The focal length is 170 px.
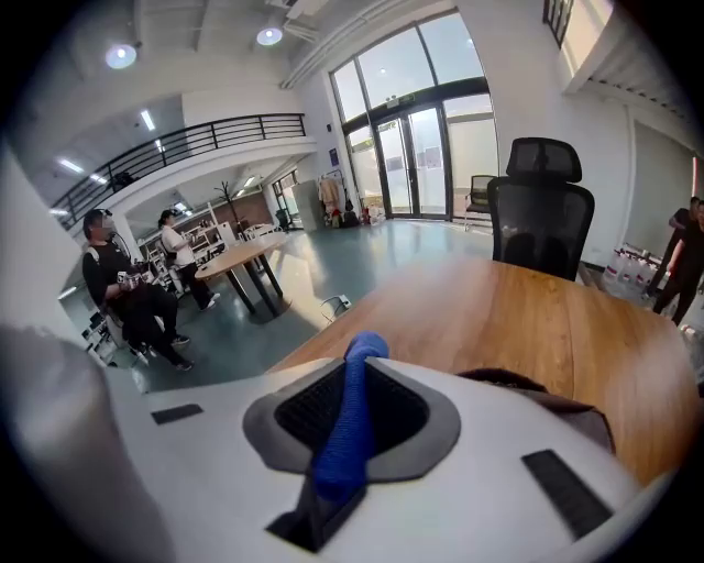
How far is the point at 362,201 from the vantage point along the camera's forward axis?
461.0 centimetres

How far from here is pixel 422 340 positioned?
28.4 cm

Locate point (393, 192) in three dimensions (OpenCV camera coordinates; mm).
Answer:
(1015, -2081, 3855)

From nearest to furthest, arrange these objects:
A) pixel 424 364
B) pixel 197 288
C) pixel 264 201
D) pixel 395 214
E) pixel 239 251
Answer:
pixel 424 364 → pixel 239 251 → pixel 197 288 → pixel 395 214 → pixel 264 201

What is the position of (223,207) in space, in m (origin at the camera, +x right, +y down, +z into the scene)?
(-4.954, -2.642, 5.186)

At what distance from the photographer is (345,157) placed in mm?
3997

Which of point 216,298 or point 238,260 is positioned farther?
point 216,298

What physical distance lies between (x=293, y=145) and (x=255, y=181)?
2.244 metres

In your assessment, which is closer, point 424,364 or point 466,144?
point 424,364

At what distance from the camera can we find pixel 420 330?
0.999 ft

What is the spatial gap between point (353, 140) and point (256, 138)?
8.622 ft

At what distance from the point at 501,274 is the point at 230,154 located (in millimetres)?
5193

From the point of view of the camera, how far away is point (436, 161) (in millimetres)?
2770

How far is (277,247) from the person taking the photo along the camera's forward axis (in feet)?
13.941

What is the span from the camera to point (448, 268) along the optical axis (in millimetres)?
458

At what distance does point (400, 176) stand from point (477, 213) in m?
1.900

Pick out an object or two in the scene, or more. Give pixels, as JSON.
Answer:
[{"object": "cloth", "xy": [350, 423]}]

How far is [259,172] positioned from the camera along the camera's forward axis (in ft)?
15.096
